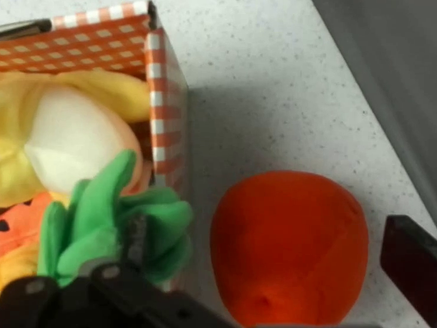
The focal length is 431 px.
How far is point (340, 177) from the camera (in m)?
0.238
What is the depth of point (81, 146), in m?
0.191
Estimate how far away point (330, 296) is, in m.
0.186
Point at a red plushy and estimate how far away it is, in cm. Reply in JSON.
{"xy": [288, 250], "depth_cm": 17.8}
